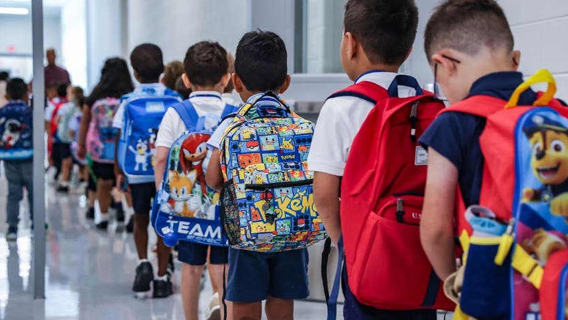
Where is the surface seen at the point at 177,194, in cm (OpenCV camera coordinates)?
(-45, 15, 314)

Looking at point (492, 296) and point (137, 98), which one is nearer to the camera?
point (492, 296)

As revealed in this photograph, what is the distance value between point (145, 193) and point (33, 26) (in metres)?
1.10

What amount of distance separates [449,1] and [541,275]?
60 centimetres

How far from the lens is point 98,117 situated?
594cm

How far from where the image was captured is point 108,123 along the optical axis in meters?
5.93

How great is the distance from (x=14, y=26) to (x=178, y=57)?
21290 mm

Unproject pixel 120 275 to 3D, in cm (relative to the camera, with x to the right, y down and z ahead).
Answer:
(-108, 76, 485)

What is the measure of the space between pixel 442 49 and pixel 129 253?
14.6 ft

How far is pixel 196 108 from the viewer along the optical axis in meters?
3.32

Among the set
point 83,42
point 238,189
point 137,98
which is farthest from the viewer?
point 83,42

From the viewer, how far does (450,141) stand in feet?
4.39

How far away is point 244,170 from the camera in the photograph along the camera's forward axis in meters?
2.30

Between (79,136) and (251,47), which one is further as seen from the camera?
(79,136)

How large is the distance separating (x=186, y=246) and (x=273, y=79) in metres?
1.16

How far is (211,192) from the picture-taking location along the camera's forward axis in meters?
3.11

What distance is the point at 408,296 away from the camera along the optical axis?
1603 millimetres

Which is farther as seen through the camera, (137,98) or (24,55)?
(24,55)

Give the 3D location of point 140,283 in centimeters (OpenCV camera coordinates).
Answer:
(-84, 73, 433)

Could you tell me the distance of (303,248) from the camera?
8.24 feet

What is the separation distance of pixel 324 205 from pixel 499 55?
23.0 inches

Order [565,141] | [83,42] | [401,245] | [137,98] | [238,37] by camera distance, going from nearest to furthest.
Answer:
1. [565,141]
2. [401,245]
3. [137,98]
4. [238,37]
5. [83,42]

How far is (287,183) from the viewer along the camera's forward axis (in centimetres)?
231
